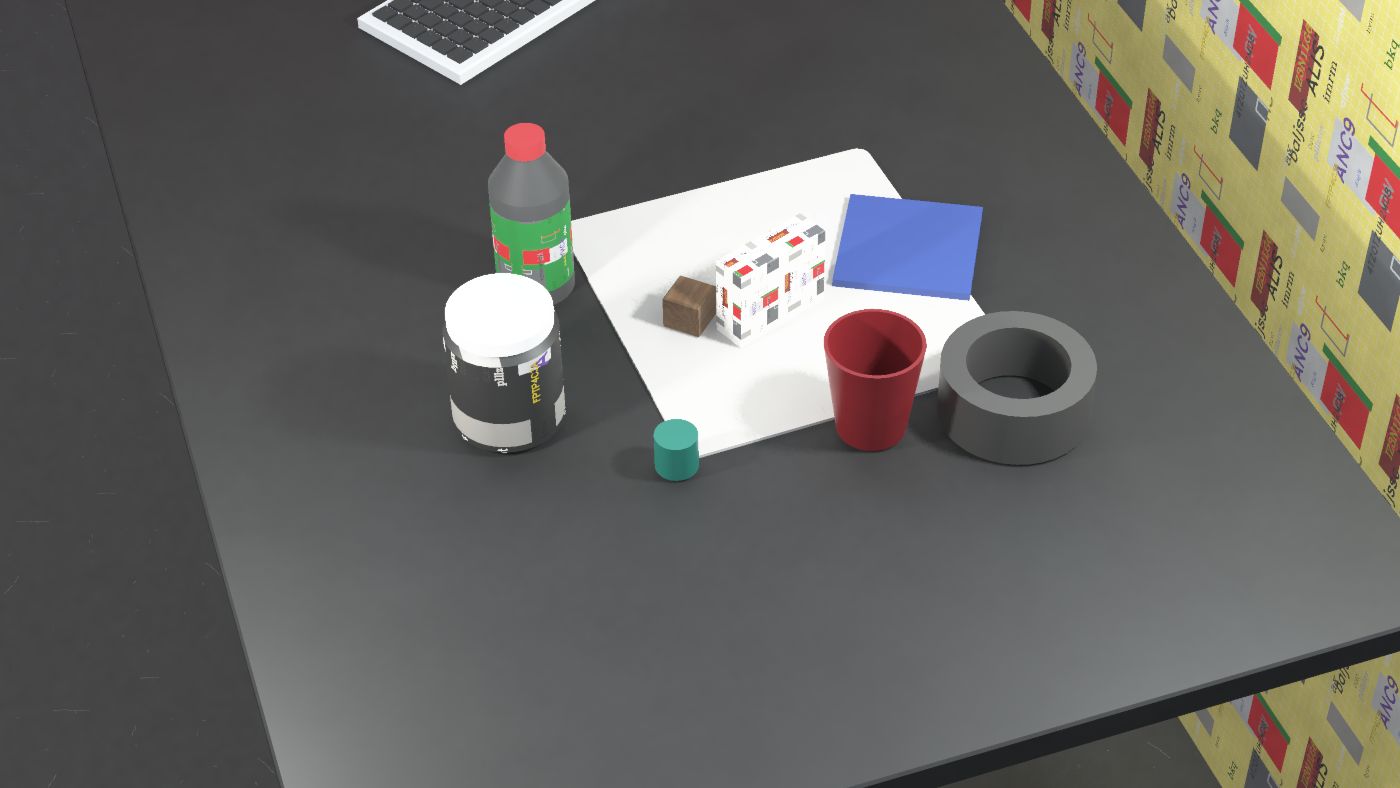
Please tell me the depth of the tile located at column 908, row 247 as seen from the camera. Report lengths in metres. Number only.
1.91
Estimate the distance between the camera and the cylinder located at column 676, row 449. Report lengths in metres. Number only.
1.72
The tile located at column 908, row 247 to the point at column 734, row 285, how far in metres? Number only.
0.18
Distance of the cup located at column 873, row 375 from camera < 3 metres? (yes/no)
yes
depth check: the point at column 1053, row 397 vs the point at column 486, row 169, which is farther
point at column 486, row 169
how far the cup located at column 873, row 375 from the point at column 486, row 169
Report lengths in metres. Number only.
0.46
